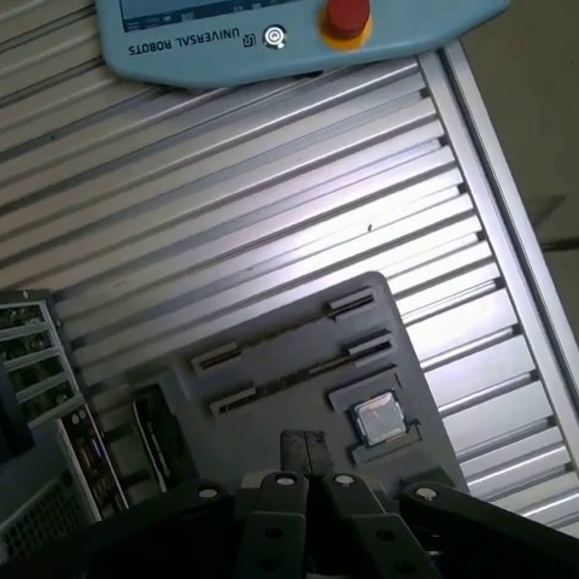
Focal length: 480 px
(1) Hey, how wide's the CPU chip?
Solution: Around 1.4in.
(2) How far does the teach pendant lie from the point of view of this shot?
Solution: Around 12.8in.
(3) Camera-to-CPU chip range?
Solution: Around 14.0in.
